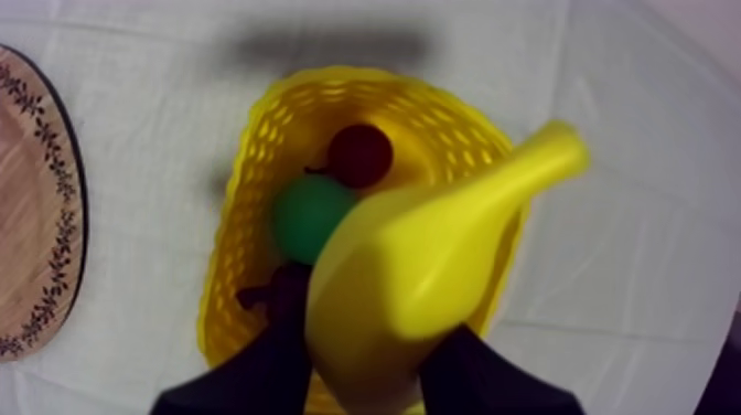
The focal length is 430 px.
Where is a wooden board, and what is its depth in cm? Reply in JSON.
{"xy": [42, 178], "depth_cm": 26.9}
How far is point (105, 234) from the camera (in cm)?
29.5
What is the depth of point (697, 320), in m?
0.461
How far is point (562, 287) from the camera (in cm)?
39.1
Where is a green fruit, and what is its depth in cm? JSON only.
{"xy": [314, 202], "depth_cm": 27.4}
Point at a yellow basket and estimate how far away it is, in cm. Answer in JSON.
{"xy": [449, 142], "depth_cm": 29.8}
